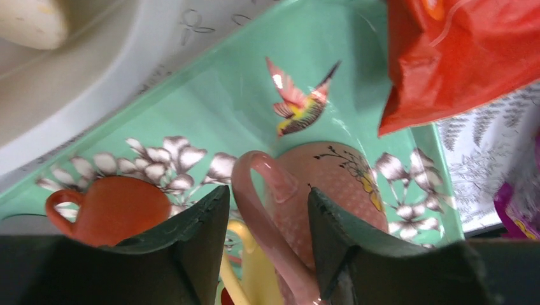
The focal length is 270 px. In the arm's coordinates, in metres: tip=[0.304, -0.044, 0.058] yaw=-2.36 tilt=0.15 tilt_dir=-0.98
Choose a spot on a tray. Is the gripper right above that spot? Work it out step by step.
Tray: pixel (203, 119)
Going straight down, the gripper lands at: (267, 189)
Error right in the picture ≈ -0.039 m
Error up in the picture ≈ 0.018 m
Picture right, in the arm's axes = (cos(yaw), sin(yaw)) = (cos(-2.36), sin(-2.36)) = (-0.710, -0.704)
Picture up, in the arm's axes = (-sin(yaw), cos(yaw)) = (0.704, -0.710)
Move = error right × picture right + error up × picture up = -0.039 × (-0.710, -0.704) + 0.018 × (0.704, -0.710) = (0.040, 0.015) m
Target = tip + move = (0.304, -0.044) + (0.040, 0.015) = (0.344, -0.029) m
Length of the move = √(0.040² + 0.015²) = 0.043 m
Lined up (within 0.02 m)? 0.043 ≥ 0.02, so no
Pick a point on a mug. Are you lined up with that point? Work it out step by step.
Mug: pixel (124, 206)
Going straight down, the gripper lands at: (267, 189)
Error right in the picture ≈ -0.100 m
Error up in the picture ≈ -0.041 m
Picture right, in the arm's axes = (cos(yaw), sin(yaw)) = (cos(-2.36), sin(-2.36)) = (-0.710, -0.704)
Picture up, in the arm's axes = (-sin(yaw), cos(yaw)) = (0.704, -0.710)
Move = error right × picture right + error up × picture up = -0.100 × (-0.710, -0.704) + (-0.041) × (0.704, -0.710) = (0.042, 0.100) m
Target = tip + move = (0.304, -0.044) + (0.042, 0.100) = (0.346, 0.056) m
Length of the move = √(0.042² + 0.100²) = 0.108 m
Lined up (within 0.02 m)? 0.108 ≥ 0.02, so no
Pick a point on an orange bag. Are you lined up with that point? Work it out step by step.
Orange bag: pixel (463, 42)
Going straight down, the gripper lands at: (267, 189)
Error right in the picture ≈ 0.086 m
Error up in the picture ≈ 0.072 m
Picture right, in the arm's axes = (cos(yaw), sin(yaw)) = (cos(-2.36), sin(-2.36)) = (-0.710, -0.704)
Picture up, in the arm's axes = (-sin(yaw), cos(yaw)) = (0.704, -0.710)
Move = error right × picture right + error up × picture up = 0.086 × (-0.710, -0.704) + 0.072 × (0.704, -0.710) = (-0.010, -0.112) m
Target = tip + move = (0.304, -0.044) + (-0.010, -0.112) = (0.294, -0.156) m
Length of the move = √((-0.010)² + (-0.112)²) = 0.112 m
Lined up (within 0.02 m)? 0.112 ≥ 0.02, so no
